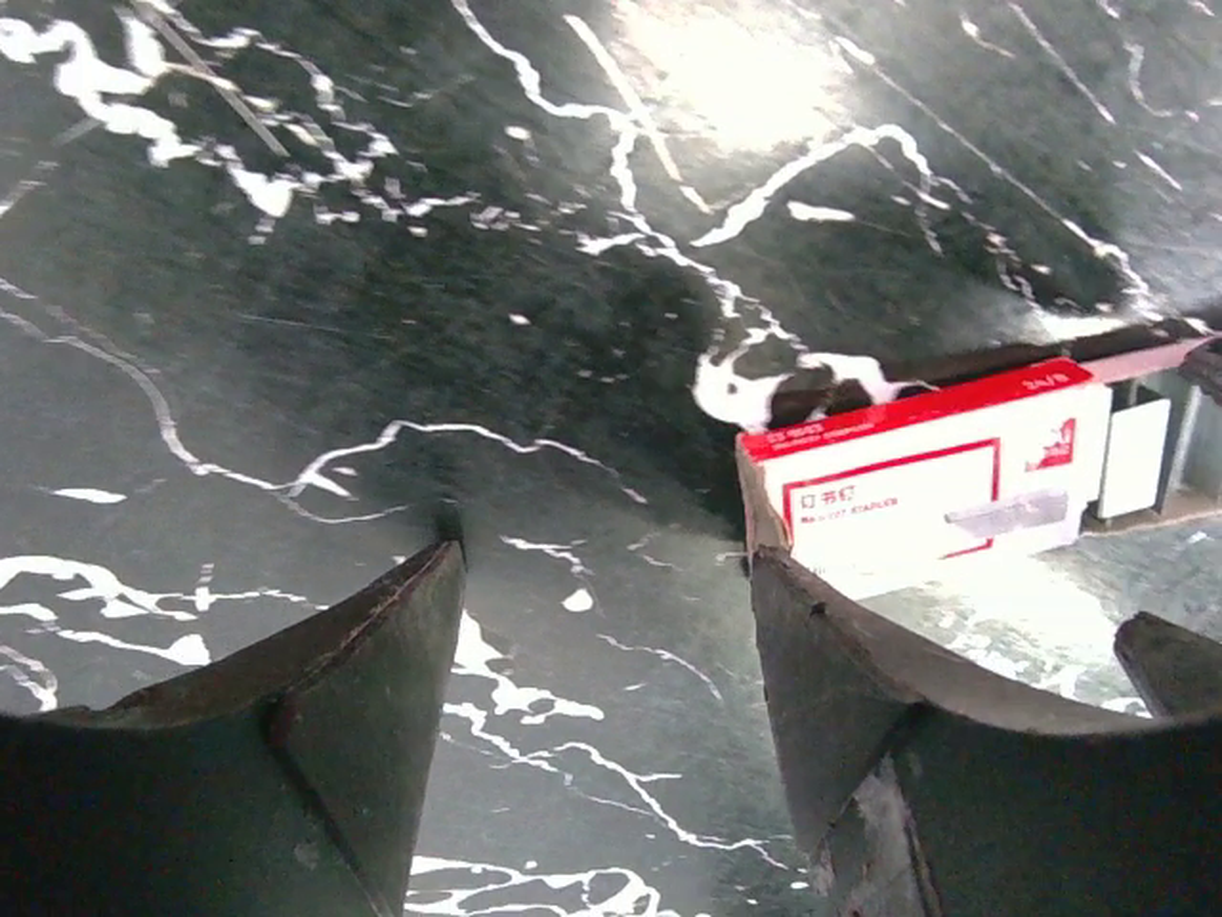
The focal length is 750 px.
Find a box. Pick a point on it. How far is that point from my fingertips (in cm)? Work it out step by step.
Where the fingertips would meet: at (604, 562), depth ≈ 14.9 cm
Box: at (881, 495), depth ≈ 14.1 cm
Forward = object depth - fingertip depth = 14.1 - 14.9 = -0.8 cm
Right of the fingertips ≈ 5.3 cm
Down from the fingertips ≈ -1.4 cm
Distance = √(forward² + right² + down²) = √((-0.8)² + 5.3² + (-1.4)²) = 5.5 cm
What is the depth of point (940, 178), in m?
0.127
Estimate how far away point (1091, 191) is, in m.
0.131
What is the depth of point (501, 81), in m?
0.112
